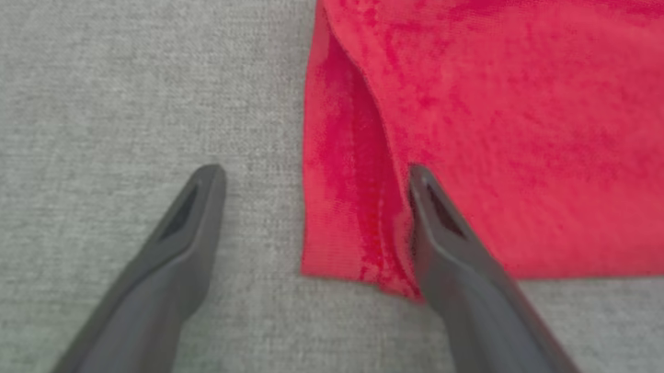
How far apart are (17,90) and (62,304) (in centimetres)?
6.4

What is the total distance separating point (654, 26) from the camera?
0.400 feet

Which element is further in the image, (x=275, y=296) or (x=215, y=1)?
(x=215, y=1)

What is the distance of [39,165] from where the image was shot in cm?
10.9

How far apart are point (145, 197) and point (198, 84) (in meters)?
0.034

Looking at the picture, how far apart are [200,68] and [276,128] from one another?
0.030 m

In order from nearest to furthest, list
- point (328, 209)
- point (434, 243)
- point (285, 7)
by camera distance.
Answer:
point (434, 243), point (328, 209), point (285, 7)

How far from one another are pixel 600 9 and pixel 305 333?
11.8 cm

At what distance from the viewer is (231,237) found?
0.331 feet

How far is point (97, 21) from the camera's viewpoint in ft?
0.426

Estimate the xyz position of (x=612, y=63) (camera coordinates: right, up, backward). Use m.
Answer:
(0.073, 0.032, -0.114)

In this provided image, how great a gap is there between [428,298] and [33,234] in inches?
3.46

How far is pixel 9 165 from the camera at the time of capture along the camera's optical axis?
0.359ft

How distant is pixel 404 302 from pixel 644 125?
2.89 inches

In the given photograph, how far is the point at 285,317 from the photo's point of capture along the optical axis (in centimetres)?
9.4

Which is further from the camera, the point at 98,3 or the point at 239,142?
the point at 98,3

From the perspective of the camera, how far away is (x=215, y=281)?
0.319ft

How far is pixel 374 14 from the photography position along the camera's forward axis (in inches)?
4.58

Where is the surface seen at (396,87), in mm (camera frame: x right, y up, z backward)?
(16, 25, -112)

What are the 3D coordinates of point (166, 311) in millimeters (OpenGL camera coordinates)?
(-27, -20, -74)

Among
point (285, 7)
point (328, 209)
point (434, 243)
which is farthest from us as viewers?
point (285, 7)

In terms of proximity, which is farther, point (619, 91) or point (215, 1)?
point (215, 1)

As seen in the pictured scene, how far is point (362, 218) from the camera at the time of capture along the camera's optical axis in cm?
10.1
